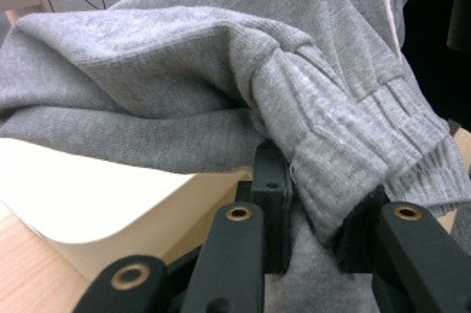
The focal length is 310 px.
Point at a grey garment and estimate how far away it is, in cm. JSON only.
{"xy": [192, 78], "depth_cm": 10.4}
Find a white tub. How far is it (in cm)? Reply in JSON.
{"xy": [84, 201], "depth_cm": 30.1}
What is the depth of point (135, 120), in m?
0.105
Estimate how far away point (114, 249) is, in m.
0.217
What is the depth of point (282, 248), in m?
0.080
